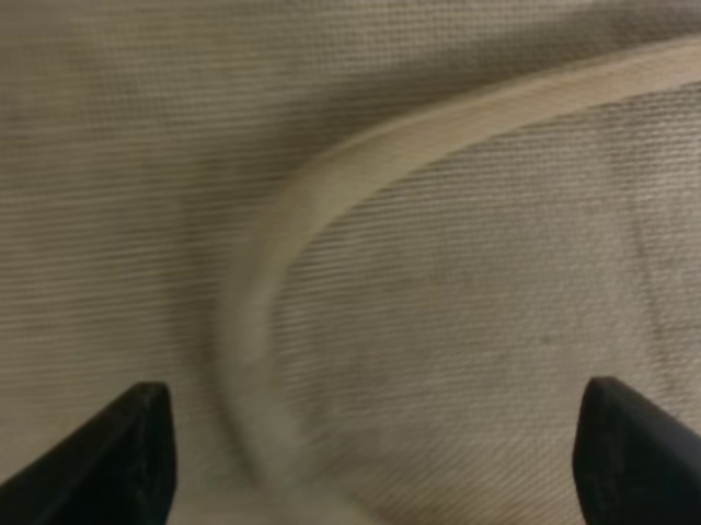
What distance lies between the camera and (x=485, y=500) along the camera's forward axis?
22.1 centimetres

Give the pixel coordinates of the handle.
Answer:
(330, 186)

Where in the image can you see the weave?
(471, 306)

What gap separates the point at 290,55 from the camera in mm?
193

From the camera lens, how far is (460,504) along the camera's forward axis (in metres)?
0.221
